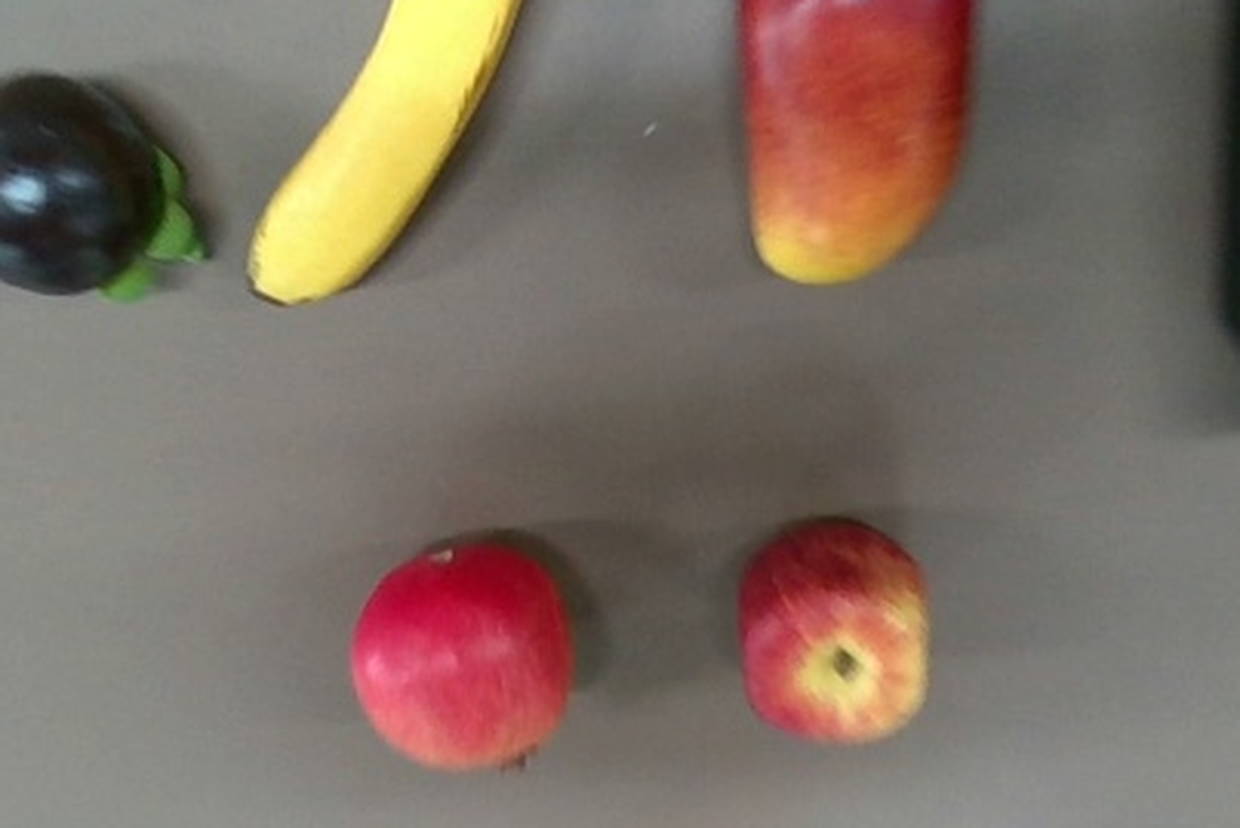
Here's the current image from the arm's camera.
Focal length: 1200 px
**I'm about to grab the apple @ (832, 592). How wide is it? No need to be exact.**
Probably around 6 cm.

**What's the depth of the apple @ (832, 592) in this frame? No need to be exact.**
Depth: 39 cm.

